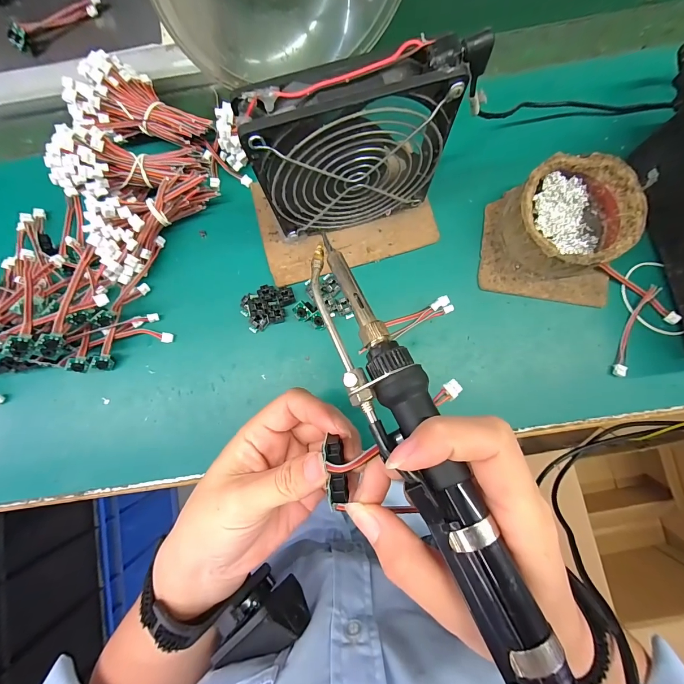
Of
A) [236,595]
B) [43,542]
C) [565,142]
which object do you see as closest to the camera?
[236,595]

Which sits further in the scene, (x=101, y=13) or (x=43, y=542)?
(x=43, y=542)

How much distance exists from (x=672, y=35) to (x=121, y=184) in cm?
48.9

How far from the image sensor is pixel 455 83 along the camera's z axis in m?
0.163

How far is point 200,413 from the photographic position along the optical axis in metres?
0.268

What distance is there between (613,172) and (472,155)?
10.6cm

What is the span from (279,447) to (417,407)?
0.296 ft

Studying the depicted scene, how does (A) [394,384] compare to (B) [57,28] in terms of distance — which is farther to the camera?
(B) [57,28]

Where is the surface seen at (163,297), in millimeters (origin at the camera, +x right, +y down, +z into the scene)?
(-154, -39, 282)

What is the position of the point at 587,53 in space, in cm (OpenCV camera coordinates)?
(21.8, -25.6, 28.9)

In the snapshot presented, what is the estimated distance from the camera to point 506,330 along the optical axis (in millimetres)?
265

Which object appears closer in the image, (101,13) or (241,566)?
(241,566)

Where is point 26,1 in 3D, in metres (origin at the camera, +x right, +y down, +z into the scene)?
(-0.330, -0.356, 0.341)

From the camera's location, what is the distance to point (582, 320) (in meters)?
0.263

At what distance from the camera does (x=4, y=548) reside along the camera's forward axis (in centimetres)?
51.7

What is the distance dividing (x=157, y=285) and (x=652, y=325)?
1.348 ft

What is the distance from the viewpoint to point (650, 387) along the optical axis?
0.841 feet

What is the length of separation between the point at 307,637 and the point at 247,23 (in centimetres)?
43.4

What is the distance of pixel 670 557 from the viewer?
2.829ft

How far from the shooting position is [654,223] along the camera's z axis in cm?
26.3

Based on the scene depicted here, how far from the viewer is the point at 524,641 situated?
0.347 ft

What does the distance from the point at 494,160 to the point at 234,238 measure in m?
0.239

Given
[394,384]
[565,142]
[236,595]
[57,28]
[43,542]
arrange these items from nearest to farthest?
[394,384] → [236,595] → [565,142] → [57,28] → [43,542]
